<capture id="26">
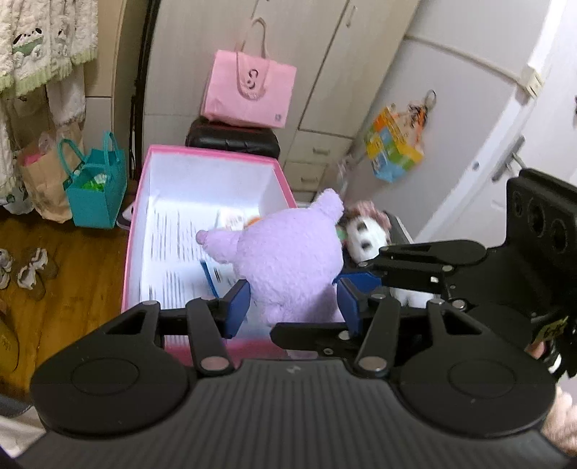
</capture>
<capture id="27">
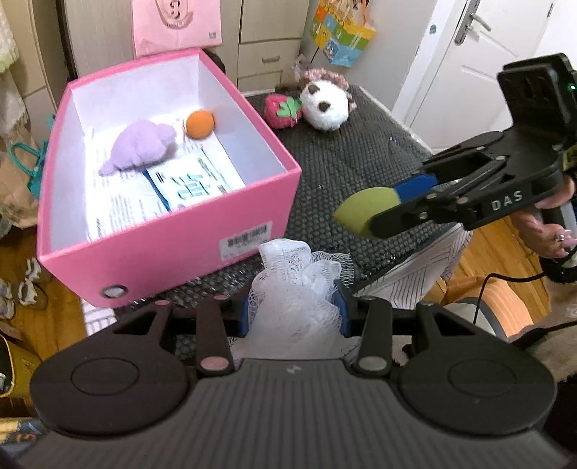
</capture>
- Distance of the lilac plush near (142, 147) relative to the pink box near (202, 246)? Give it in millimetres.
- 168 mm
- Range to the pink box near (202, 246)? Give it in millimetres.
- 205 mm
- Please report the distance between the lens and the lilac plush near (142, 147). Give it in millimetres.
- 276 mm
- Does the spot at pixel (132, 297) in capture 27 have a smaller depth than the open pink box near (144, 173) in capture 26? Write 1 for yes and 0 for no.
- 1
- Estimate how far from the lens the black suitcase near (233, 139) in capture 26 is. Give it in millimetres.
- 933 mm
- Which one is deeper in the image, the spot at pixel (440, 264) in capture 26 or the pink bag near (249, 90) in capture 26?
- the pink bag near (249, 90) in capture 26
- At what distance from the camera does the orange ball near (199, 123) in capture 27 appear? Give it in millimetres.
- 338 mm
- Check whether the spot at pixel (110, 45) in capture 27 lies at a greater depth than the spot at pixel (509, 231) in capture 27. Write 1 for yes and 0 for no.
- 0
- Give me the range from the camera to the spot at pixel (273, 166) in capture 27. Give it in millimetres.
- 234 mm
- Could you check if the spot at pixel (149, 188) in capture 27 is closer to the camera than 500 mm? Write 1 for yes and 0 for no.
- 1
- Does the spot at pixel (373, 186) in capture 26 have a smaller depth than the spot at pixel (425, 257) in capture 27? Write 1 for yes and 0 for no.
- 0
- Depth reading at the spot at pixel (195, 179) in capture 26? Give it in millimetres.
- 406 mm
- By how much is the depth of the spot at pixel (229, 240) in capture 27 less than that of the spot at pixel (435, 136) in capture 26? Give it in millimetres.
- 680 mm
